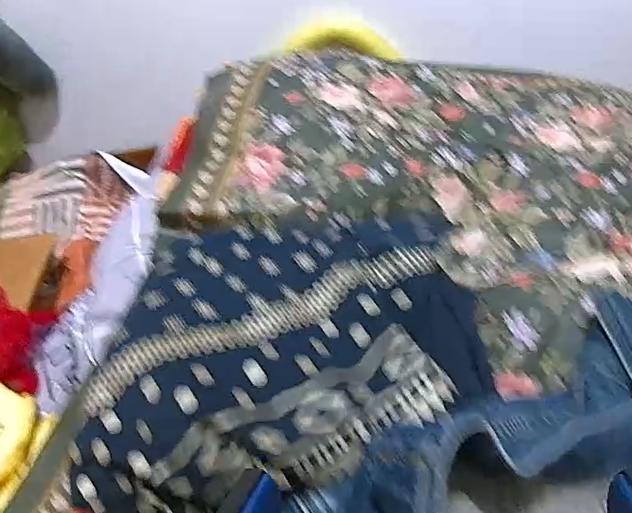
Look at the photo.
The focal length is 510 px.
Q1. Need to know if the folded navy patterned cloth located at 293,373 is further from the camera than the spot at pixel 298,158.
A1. no

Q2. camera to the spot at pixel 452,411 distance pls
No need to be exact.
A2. roughly 0.22 m

